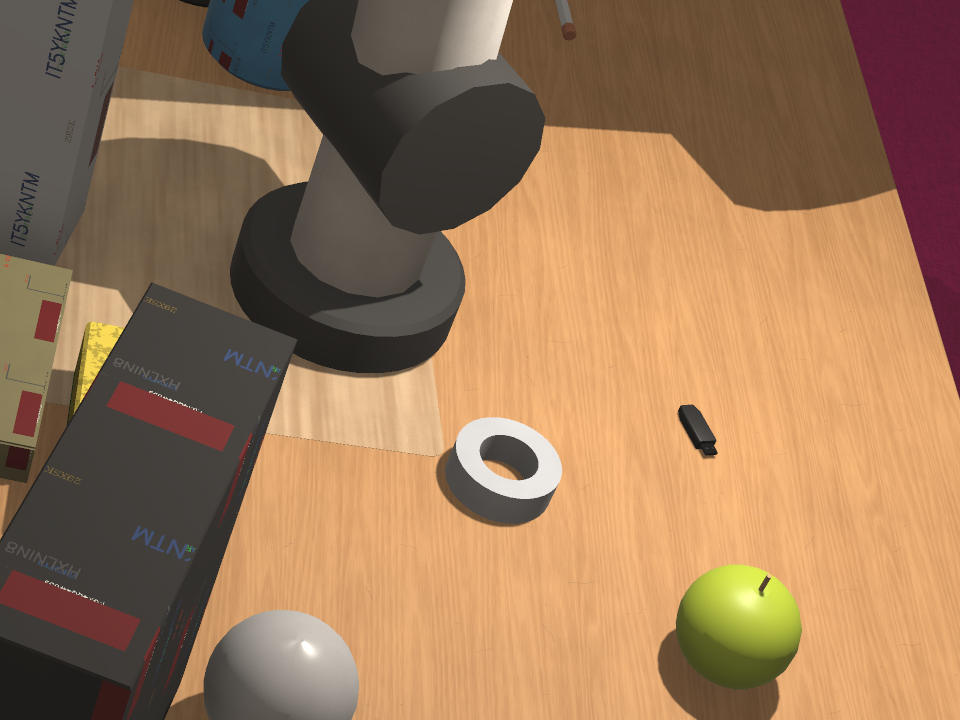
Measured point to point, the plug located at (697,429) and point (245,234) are 0.271 m apart.
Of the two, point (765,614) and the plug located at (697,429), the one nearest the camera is point (765,614).
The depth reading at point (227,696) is 0.857 m.
